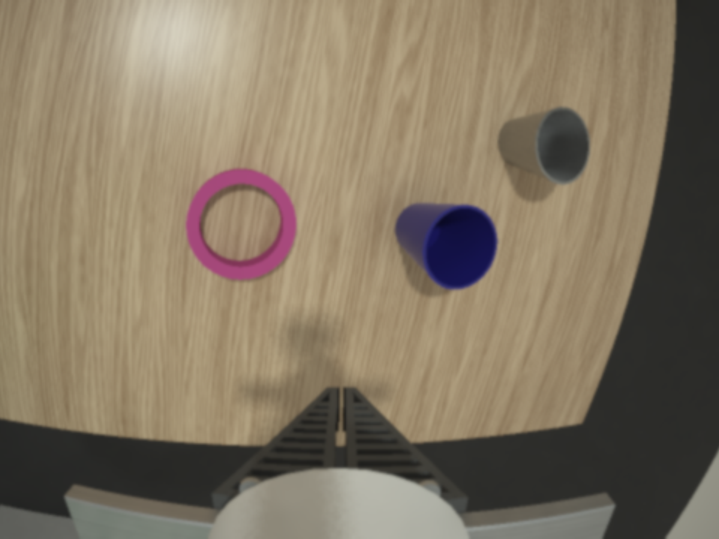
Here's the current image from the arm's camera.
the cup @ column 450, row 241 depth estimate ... 45.0cm
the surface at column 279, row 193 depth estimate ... 38.6cm
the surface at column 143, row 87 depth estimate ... 34.2cm
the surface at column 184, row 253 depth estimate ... 39.7cm
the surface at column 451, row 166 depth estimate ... 45.6cm
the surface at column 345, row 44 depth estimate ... 38.7cm
